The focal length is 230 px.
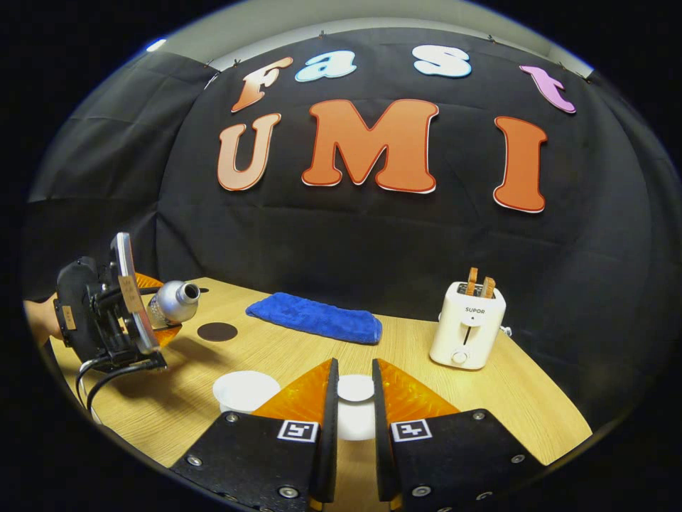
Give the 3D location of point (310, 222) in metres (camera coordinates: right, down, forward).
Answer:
(-0.085, -0.102, 0.609)

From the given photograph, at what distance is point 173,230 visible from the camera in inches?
31.73

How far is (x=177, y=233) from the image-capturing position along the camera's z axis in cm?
79.6

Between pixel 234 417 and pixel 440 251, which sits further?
pixel 440 251

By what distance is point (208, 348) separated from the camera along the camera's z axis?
0.351 meters

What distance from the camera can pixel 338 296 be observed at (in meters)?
0.631

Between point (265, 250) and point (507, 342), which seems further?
point (265, 250)

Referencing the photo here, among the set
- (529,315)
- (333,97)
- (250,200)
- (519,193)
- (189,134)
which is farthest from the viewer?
(189,134)

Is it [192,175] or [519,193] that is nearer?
[519,193]

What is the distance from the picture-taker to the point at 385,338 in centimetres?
48.0

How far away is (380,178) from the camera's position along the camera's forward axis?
0.511m

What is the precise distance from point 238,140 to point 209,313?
2.124 feet

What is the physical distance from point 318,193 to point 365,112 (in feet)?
0.934

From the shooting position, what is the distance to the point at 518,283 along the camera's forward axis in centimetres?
42.8

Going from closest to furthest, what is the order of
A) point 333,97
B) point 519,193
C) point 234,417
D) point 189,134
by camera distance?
1. point 234,417
2. point 519,193
3. point 333,97
4. point 189,134

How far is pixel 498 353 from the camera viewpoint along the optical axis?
36.0cm

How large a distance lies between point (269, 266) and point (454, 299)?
0.541 metres

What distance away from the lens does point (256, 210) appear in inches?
26.03

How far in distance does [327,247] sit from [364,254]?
0.105 metres

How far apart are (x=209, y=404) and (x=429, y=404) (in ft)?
0.973

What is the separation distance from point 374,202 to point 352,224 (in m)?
0.085

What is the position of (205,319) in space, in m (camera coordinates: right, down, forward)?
(-0.339, 0.175, 0.471)

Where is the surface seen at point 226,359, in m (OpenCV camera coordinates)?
(-0.209, 0.208, 0.332)
